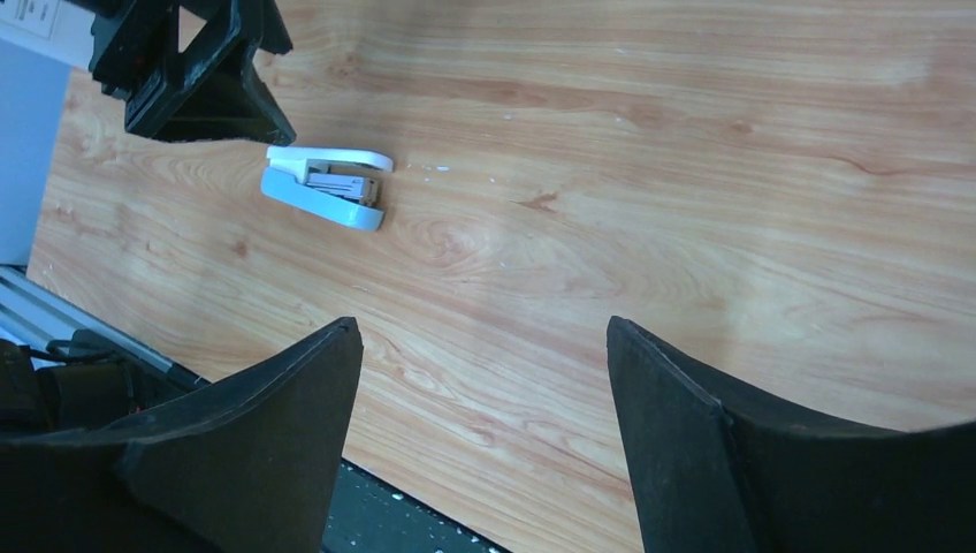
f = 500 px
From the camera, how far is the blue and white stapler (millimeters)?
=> Looks like 351mm.
